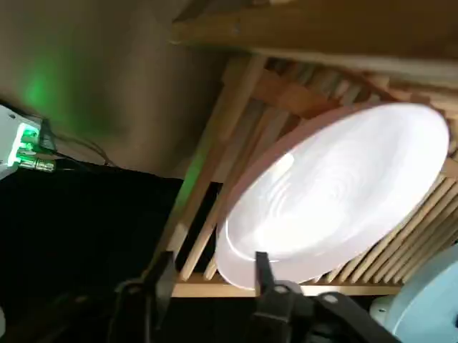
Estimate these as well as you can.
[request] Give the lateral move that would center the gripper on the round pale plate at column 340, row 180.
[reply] 9.6 cm to the right
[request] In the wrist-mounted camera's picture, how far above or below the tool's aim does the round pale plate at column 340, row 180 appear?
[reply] 3.8 cm up
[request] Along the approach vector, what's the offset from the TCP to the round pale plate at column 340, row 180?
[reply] 7.4 cm
